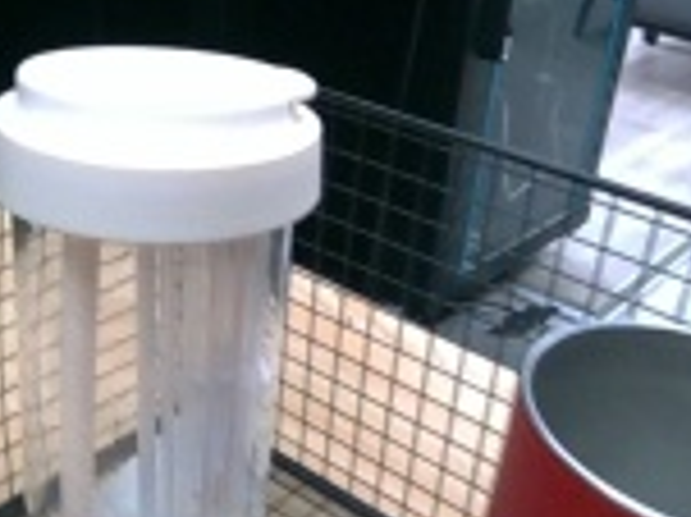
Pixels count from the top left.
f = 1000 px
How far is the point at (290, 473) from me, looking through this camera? about 40.2 centimeters
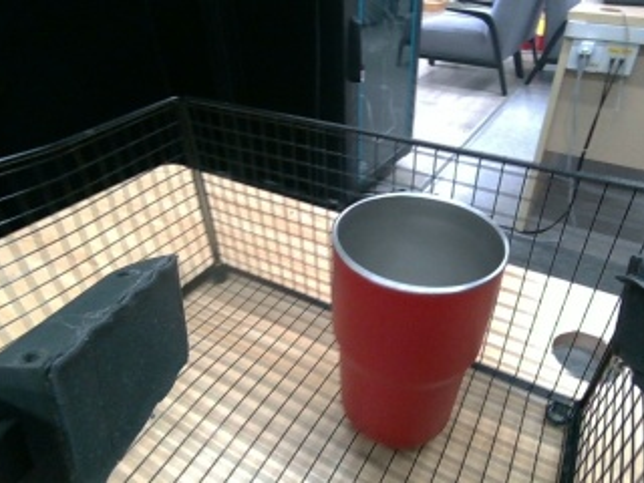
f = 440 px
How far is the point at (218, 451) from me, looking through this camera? about 27.2 centimeters
